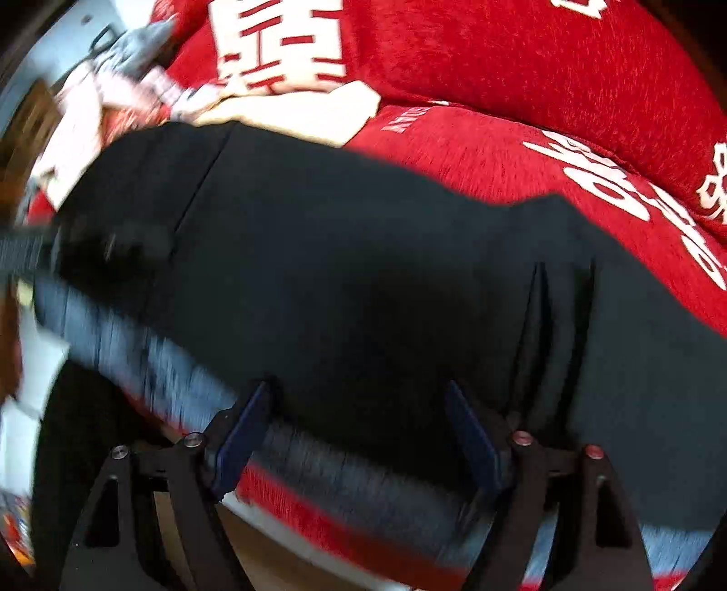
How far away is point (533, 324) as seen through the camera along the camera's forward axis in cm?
11.7

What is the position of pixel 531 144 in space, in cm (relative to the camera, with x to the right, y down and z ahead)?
(21.3, -20.0, 24.7)

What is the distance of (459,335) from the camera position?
12.4 cm

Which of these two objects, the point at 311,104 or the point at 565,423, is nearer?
the point at 565,423

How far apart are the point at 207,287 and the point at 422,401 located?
0.12 m

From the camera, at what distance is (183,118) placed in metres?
0.43

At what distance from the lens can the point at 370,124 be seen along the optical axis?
1.057 feet

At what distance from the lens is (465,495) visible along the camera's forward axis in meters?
0.09

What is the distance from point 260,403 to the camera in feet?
0.32

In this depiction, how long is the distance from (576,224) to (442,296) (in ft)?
0.34

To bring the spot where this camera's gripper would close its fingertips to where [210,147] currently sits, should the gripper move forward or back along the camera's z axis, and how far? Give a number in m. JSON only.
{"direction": "forward", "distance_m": 0.027}

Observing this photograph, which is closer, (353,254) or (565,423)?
(565,423)

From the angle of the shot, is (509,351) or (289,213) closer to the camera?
(509,351)

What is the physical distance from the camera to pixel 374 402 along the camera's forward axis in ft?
0.38

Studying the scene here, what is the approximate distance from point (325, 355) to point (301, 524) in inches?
4.35

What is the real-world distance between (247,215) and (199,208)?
3.7 centimetres

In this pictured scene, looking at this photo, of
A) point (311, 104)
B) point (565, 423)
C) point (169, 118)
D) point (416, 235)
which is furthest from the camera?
point (169, 118)

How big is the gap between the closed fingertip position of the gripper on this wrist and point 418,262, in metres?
0.07

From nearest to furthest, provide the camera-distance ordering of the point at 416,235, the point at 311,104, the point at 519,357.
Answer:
1. the point at 519,357
2. the point at 416,235
3. the point at 311,104

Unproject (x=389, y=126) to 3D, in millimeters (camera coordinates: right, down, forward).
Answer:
(42, -233, 301)

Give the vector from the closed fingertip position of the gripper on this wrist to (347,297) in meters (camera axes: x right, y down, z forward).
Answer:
(-0.005, -0.042, 0.001)

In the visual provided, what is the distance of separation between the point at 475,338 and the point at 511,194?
0.15 m

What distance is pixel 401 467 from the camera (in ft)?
0.34

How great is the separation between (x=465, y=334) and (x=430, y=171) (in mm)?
161

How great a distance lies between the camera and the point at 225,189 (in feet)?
0.49

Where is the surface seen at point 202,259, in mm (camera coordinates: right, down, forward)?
(-85, -28, 137)

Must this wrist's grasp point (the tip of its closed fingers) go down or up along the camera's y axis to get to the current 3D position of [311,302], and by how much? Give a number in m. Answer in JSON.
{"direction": "up", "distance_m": 0.040}
